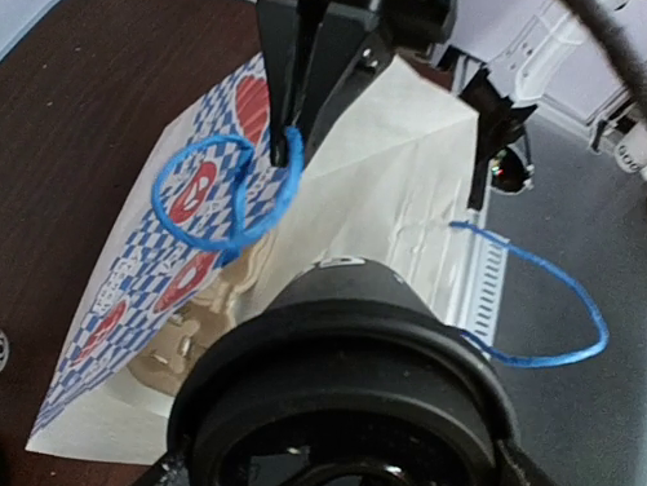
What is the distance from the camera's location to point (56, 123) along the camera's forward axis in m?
0.51

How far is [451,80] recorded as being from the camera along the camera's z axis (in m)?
0.67

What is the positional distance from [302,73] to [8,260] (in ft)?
1.49

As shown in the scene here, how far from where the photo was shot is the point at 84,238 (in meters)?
0.46

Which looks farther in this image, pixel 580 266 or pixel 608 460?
pixel 580 266

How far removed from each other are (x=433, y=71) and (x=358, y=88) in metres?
0.54

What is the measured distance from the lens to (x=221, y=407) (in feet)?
0.27

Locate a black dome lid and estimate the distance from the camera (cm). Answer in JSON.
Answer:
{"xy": [354, 390], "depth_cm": 7.4}

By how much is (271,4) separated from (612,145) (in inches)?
30.37

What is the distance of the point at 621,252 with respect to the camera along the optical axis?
59.0cm

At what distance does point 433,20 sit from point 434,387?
15.1cm

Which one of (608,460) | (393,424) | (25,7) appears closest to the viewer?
(393,424)

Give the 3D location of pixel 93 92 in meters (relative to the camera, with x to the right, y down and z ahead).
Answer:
(-0.328, -0.212, 0.536)

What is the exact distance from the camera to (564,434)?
459 mm

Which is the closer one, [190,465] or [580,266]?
[190,465]

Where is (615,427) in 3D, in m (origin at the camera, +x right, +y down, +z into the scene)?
(0.403, 0.257, 0.472)

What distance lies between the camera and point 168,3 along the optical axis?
0.63 m

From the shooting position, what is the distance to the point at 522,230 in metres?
0.57
